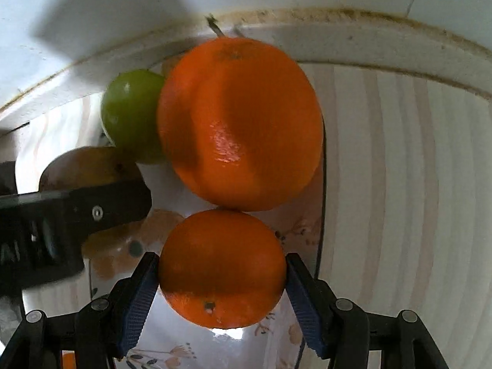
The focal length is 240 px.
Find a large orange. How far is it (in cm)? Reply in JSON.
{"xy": [240, 122], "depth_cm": 7.8}
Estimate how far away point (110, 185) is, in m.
0.092
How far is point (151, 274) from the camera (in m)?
0.097
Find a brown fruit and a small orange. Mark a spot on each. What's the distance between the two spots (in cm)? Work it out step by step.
Brown fruit: pixel (86, 166), depth ≈ 10.4 cm
Small orange: pixel (222, 267), depth ≈ 9.3 cm
Offset in the image plane ≈ 7.9 cm
Depth offset = 10.4 - 9.3 = 1.1 cm
Straight-line distance = sqrt(offset in the image plane^2 + depth offset^2) = sqrt(7.9^2 + 1.1^2) = 8.0 cm
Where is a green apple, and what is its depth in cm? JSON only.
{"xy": [131, 114], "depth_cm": 11.9}
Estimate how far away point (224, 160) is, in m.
0.085
